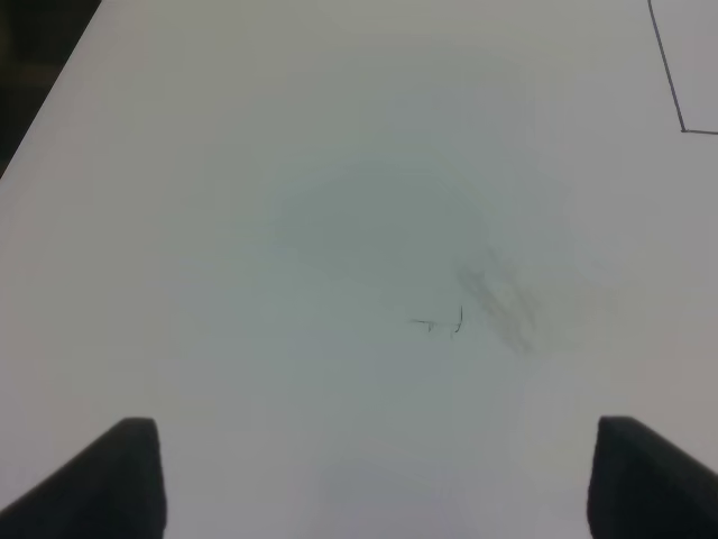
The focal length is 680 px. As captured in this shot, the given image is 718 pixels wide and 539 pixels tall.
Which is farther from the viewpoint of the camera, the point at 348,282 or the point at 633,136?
the point at 633,136

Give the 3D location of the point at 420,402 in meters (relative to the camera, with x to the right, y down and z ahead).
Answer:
(0.033, 0.073, 0.366)

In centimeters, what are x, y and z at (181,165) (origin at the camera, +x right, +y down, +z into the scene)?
(-12.0, -6.8, 46.3)

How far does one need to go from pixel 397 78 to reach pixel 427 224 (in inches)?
5.45

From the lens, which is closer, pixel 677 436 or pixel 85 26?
pixel 677 436

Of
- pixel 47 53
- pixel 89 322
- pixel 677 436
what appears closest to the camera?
pixel 677 436

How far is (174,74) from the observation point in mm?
515

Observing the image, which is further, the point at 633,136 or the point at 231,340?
the point at 633,136

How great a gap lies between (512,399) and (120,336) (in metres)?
0.221

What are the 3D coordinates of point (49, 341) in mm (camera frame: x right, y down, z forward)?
(-174, 43, 389)

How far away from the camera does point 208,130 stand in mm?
481

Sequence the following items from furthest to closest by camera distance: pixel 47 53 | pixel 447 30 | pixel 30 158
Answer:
pixel 47 53
pixel 447 30
pixel 30 158

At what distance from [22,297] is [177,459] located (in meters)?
0.144

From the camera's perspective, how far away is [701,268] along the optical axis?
413mm

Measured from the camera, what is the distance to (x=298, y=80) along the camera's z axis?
0.511 meters

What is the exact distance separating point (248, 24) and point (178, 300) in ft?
0.849

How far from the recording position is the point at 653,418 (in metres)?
0.361

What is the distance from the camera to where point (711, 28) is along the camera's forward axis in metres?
0.542

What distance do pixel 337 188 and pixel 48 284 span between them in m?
0.186

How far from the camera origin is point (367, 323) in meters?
0.394

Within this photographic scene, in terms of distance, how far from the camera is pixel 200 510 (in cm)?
33.6

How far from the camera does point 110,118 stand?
0.489 m

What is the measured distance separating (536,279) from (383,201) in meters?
0.109
